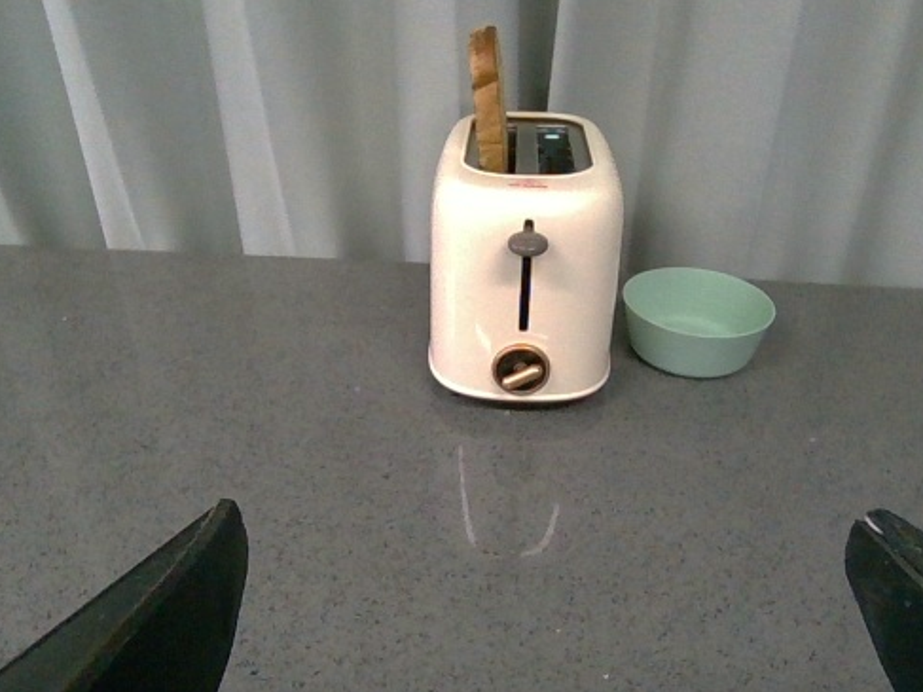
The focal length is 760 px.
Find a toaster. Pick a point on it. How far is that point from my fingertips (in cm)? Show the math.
Where the fingertips would meet: at (539, 532), depth ~ 10.2 cm
Toaster: at (525, 237), depth ~ 45.9 cm
Ahead = object depth - fingertip depth = 45.9 - 10.2 = 35.7 cm
Right of the fingertips ~ 2.3 cm
Down from the fingertips ~ -10.3 cm
Straight-line distance = sqrt(ahead**2 + right**2 + down**2) = sqrt(35.7**2 + 2.3**2 + (-10.3)**2) = 37.2 cm
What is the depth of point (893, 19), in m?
0.629
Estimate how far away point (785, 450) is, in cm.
51.8
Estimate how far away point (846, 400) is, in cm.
57.2
